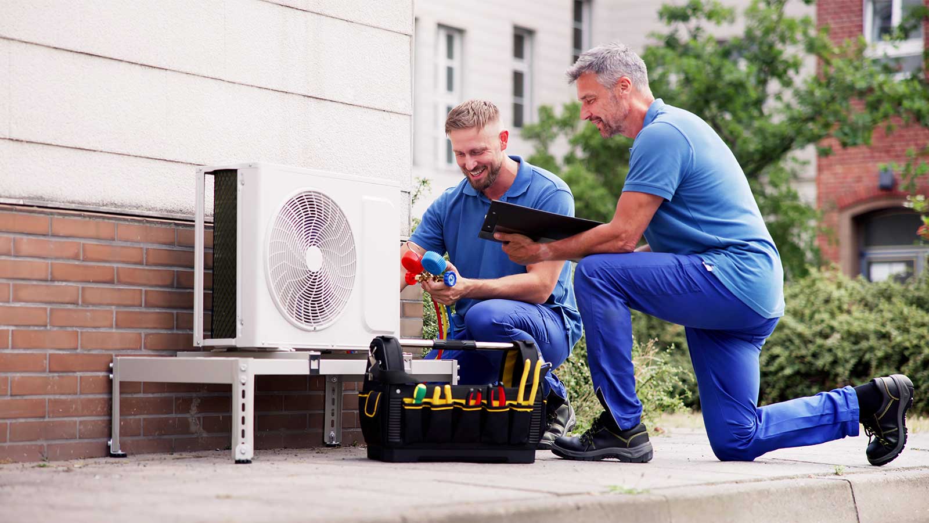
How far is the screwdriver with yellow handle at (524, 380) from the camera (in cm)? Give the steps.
Opposite edges: (528, 358), (519, 403)
Physical span ~ 16.7 cm
Span in pixels = sqrt((528 - 519)**2 + (403 - 358)**2) = 46 px
Focal length ~ 1120 px
Depth = focal length * physical span / span in pixels = 1120 * 16.7 / 46 = 406.6 cm
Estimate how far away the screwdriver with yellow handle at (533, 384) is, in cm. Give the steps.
Opposite edges: (533, 360), (529, 406)
Physical span ~ 16.8 cm
Span in pixels = sqrt((533 - 529)**2 + (406 - 360)**2) = 46 px
Depth = focal length * physical span / span in pixels = 1120 * 16.8 / 46 = 409.0 cm
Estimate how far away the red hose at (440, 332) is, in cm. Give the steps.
Opposite edges: (438, 302), (439, 359)
Physical span ~ 25.1 cm
Span in pixels = sqrt((439 - 438)**2 + (359 - 302)**2) = 57 px
Depth = focal length * physical span / span in pixels = 1120 * 25.1 / 57 = 493.2 cm
